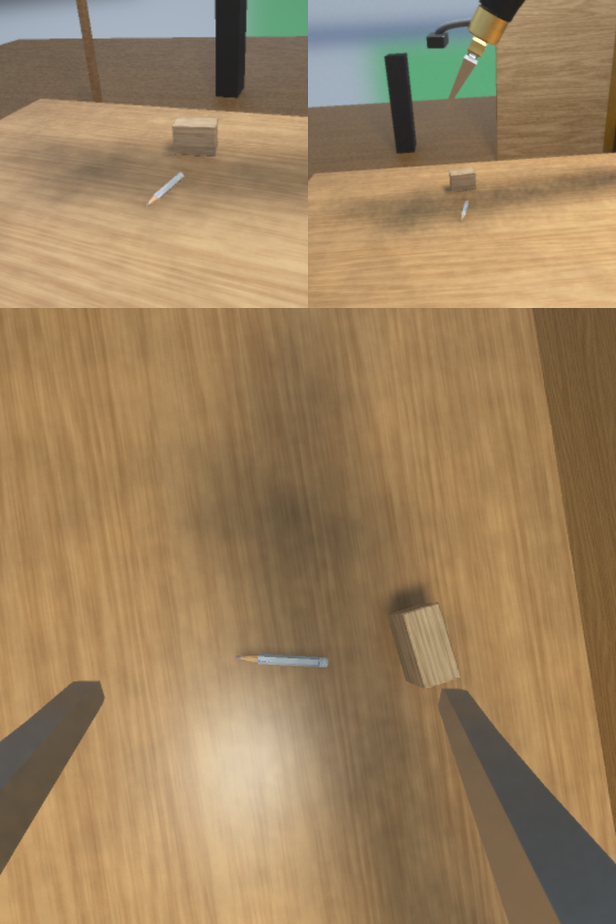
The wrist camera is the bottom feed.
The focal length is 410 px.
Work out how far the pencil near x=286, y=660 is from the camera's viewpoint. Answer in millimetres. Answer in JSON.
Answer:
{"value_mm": 384}
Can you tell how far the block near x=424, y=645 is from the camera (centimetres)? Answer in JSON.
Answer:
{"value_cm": 35.0}
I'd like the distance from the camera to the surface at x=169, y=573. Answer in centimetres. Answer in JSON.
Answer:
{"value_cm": 38.7}
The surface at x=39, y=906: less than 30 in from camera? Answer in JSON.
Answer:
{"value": true}
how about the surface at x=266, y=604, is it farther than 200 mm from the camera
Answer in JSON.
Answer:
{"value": true}
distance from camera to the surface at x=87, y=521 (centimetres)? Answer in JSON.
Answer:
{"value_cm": 38.2}
